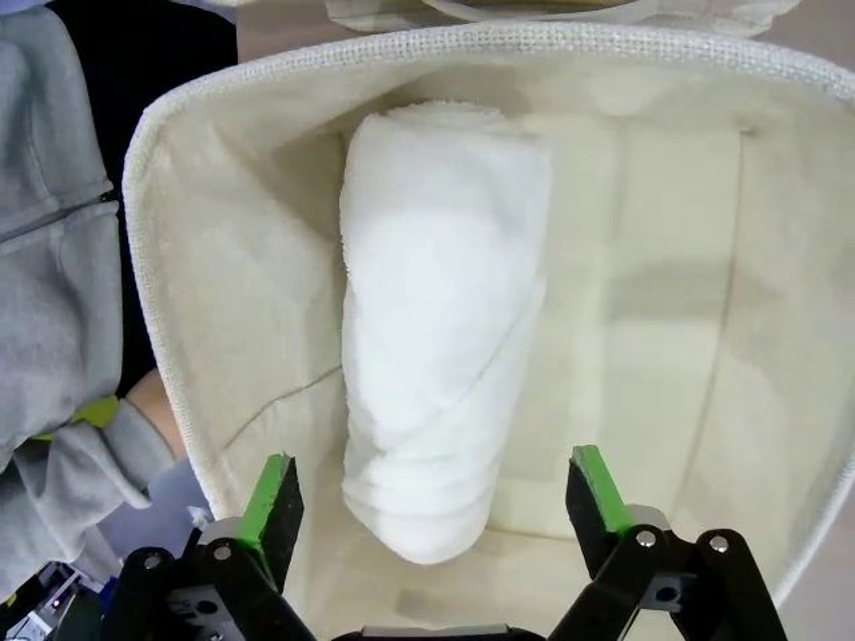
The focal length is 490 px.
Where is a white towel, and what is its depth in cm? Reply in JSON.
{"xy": [441, 335], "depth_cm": 18.6}
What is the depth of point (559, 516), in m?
0.29
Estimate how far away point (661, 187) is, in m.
0.20
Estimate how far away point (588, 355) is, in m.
0.25
